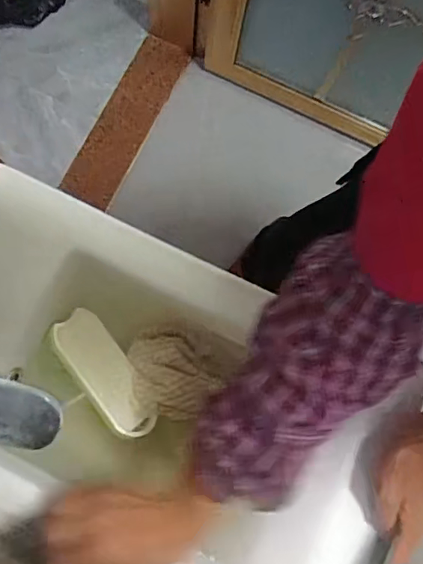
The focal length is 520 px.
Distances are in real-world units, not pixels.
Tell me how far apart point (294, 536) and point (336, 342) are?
297 millimetres

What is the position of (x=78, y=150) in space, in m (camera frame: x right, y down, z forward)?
(-0.328, -0.325, 1.228)

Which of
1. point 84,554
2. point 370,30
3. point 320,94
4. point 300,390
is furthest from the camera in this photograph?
point 320,94

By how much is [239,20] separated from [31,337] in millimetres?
862

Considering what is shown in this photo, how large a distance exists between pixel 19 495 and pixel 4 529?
0.030 m

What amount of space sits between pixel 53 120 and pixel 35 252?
0.831m

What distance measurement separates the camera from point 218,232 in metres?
1.323

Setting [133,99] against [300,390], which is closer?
[300,390]

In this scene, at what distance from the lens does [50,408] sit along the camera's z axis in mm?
378

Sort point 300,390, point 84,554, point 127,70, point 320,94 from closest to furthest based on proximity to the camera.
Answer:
point 300,390, point 84,554, point 320,94, point 127,70

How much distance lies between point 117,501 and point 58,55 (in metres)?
1.154

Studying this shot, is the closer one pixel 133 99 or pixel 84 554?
pixel 84 554

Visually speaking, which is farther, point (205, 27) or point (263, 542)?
point (205, 27)

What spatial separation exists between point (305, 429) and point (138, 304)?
0.237 m

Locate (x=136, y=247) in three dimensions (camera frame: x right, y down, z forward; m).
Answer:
(-0.078, -0.036, 0.532)

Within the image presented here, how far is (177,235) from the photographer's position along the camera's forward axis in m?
1.302

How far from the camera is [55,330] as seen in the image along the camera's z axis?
0.543 m

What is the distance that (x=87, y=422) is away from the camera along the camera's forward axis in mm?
625

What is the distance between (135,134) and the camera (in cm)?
128.5

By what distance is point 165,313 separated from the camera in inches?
22.50

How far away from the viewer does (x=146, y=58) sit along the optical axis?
4.264 feet

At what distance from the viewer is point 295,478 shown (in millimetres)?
429

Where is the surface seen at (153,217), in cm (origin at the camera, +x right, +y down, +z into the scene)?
(-14.6, -16.4, 127.0)
